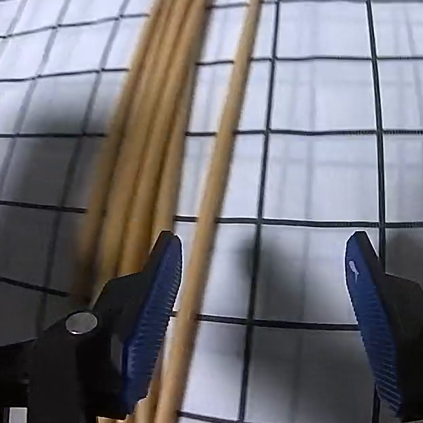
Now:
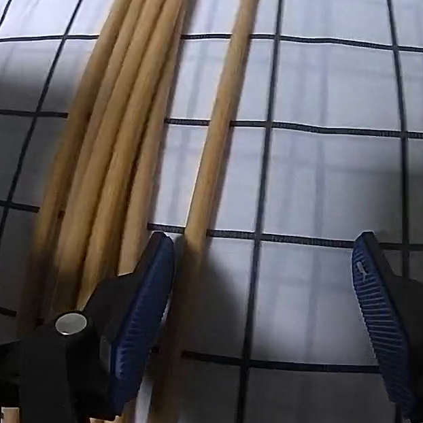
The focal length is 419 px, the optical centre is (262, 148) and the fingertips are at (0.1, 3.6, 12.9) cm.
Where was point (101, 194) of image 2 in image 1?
[134, 195]
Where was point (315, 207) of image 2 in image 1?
[306, 196]
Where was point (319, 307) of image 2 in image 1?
[312, 276]
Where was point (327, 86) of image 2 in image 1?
[316, 96]
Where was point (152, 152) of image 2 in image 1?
[175, 159]
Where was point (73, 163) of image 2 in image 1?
[112, 172]
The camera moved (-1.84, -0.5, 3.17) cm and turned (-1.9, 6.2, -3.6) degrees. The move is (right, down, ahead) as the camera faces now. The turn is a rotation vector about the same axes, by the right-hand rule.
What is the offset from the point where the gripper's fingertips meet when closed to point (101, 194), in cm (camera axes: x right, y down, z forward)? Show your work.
Match in image 1: (134, 195)
Lens distortion: noticeable, but triangulation still works here
Corrected for the turn = (134, 195) rotated by (1.9, -6.2, 3.6) degrees = (81, 173)
Parallax in y = 173 − 194 = -21 px
Pixels from centre = 173 − 148 = 25 px
Depth = (focal length × move down − pixels from centre × move ahead) ÷ parallax = (419 × (-0.5) − 25 × 3.17) ÷ (-21) = (-209.5 − 79.25) ÷ (-21) = -288.75 ÷ (-21) = 13.8 cm
Right of the camera ≈ -5.6 cm
Down from the camera ≈ 1.6 cm
Offset = (right, down, depth) − fingertips = (-5.6, 1.6, 13.8) − (0.1, 3.6, 12.9) = (-5.7, -2.0, 0.9) cm
Is that point where the fingertips would close? no
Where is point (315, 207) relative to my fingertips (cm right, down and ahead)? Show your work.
Match in image 1: (306, 196)
Lens distortion: small
Corrected for the turn = (306, 196) rotated by (1.9, -6.2, 3.6) degrees = (258, 183)
Parallax in x = 258 − 315 = -57 px
Pixels from centre = 258 − 262 = -4 px
Depth = (focal length × move right − pixels from centre × move ahead) ÷ parallax = (419 × (-1.84) − (-4) × 3.17) ÷ (-57) = (-770.96 − (-12.68)) ÷ (-57) = -758.28 ÷ (-57) = 13.3 cm
Right of the camera = (x − centre x) × depth ÷ focal length = (315 − 262) × 13.3 ÷ 419 = 1.7 cm
Down from the camera = (y − centre y) × depth ÷ focal length = (207 − 148) × 13.3 ÷ 419 = 1.9 cm
Offset = (right, down, depth) − fingertips = (1.7, 1.9, 13.3) − (0.1, 3.6, 12.9) = (1.6, -1.7, 0.4) cm
Is that point where the fingertips would close? maybe
